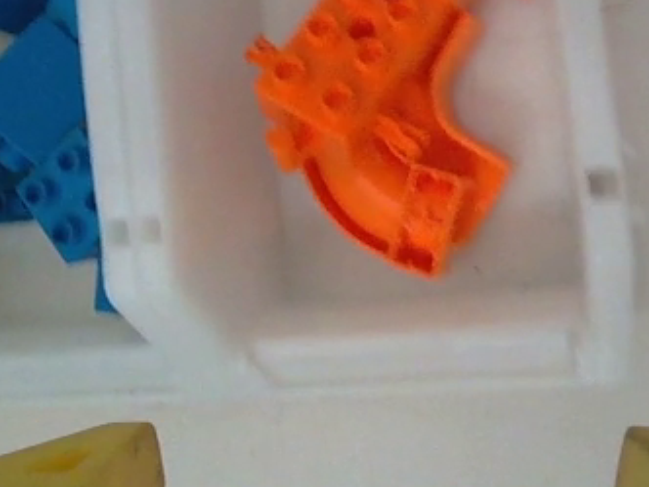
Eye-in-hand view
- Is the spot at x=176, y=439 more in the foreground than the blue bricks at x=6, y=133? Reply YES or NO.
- NO
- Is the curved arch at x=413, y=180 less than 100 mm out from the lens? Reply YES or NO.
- NO
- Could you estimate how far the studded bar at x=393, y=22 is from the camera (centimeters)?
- 20.8 cm
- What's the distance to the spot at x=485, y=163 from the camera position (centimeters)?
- 23.4 cm
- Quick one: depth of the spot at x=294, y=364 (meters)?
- 0.228 m
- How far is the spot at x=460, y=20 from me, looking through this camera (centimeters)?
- 22.0 cm
